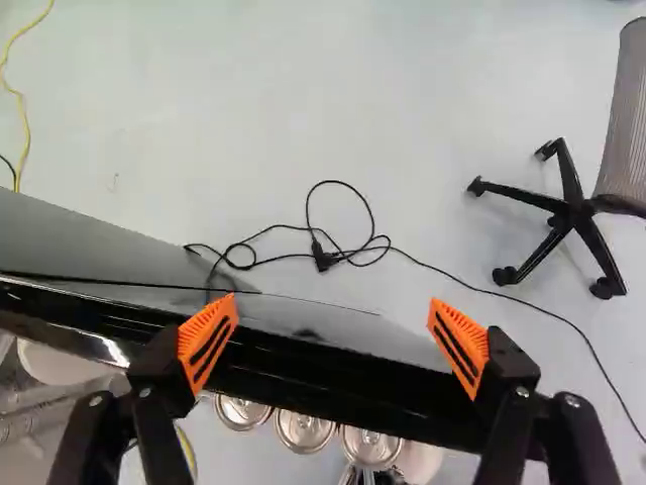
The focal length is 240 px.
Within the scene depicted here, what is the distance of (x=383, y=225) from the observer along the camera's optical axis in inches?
39.46

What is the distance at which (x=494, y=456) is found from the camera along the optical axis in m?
0.081

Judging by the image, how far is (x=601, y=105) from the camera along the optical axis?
103.9 centimetres

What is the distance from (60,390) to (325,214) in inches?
35.12

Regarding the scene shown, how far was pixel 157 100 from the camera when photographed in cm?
120.7

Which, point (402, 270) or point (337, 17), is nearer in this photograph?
point (402, 270)

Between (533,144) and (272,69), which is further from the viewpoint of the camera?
(272,69)

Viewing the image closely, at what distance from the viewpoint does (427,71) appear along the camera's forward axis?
1.130 m

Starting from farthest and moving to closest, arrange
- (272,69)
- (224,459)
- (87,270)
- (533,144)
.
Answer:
(272,69), (533,144), (224,459), (87,270)

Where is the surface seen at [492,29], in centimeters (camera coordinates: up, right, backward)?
(109.6, 78.4, -115.1)

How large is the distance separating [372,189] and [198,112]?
94.1 centimetres

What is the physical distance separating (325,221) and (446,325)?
892 millimetres

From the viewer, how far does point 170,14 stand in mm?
1319

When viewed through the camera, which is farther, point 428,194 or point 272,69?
point 272,69

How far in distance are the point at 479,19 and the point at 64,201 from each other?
2.233 m

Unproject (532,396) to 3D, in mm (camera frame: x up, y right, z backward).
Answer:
(-63, 87, -104)

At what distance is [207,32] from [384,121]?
1.097 meters

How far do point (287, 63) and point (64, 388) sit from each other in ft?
4.789

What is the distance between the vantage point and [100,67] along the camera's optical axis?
1.285 meters

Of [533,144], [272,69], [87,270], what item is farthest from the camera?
[272,69]

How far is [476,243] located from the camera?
0.963 meters

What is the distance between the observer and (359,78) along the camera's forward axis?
1.147m

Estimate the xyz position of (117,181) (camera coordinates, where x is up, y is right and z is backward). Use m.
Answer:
(0.338, -1.029, -1.134)
